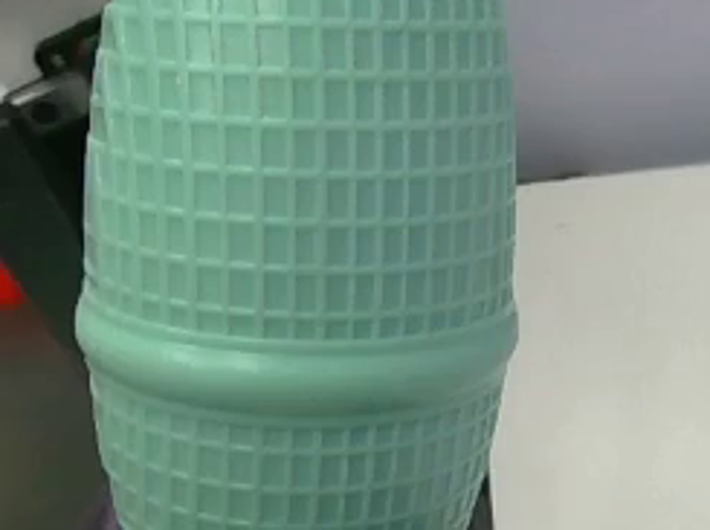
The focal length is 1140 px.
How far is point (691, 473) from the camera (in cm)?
57.4
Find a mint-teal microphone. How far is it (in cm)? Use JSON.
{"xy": [297, 302], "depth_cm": 9.7}
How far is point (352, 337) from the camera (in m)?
0.10
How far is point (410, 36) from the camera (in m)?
0.09
